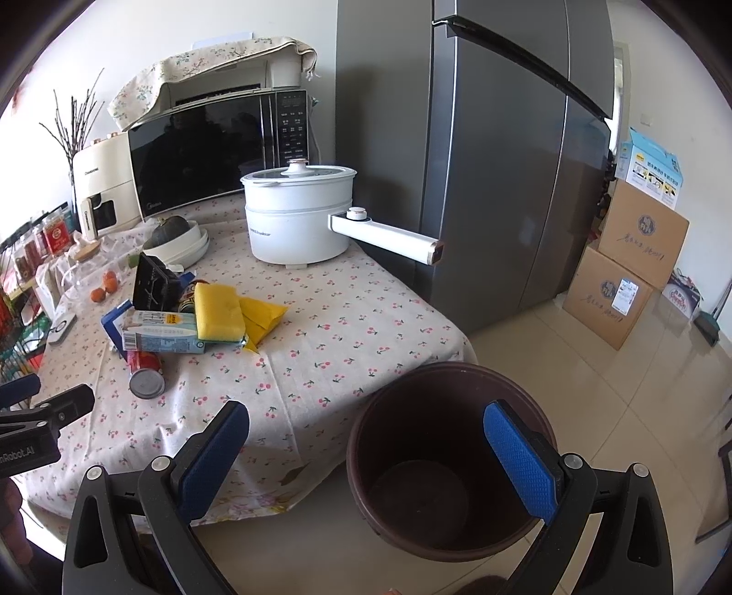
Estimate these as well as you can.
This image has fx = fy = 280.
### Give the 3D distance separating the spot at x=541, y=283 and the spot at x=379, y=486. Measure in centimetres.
approx. 84.5 cm

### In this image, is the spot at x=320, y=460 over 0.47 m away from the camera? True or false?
false

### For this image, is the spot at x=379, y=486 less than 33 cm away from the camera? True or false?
false

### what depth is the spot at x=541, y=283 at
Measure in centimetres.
approx. 85.9 cm

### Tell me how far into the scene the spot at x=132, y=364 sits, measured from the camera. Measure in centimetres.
approx. 25.5 cm

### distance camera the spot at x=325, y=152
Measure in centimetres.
approx. 87.7 cm

